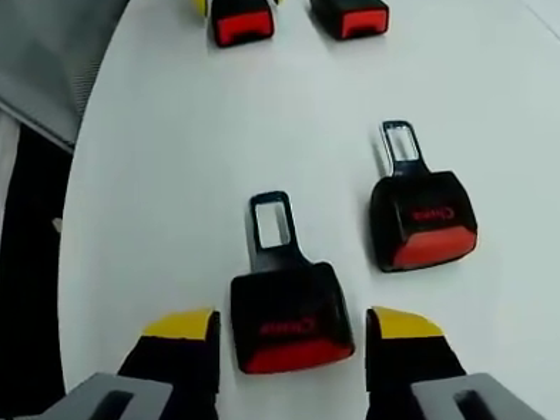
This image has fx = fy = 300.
**Question:** What depth does the camera see the point at (245, 163) at? In mm, please. A rough figure will do.
**Answer:** 186 mm

**Question:** What is the distance between the camera and the point at (335, 313)? In mm, please. A rough figure will do.
**Answer:** 115 mm

**Question:** When you look at this photo, can you tell me which of the two, the point at (224, 214) or the point at (275, 389), is positioned farther away from the camera that took it?
**Answer:** the point at (224, 214)

**Question:** How far from the camera would you say the point at (431, 64) is? In mm, please. A rough figure will do.
**Answer:** 221 mm

**Question:** What distance separates the point at (195, 106) from the camera? In mm, please. A rough figure will do.
**Answer:** 208 mm

**Question:** How far apart, point to point, are the point at (335, 313) and the point at (431, 64)? In mm, please. A rough figure will do.
**Answer:** 228 mm

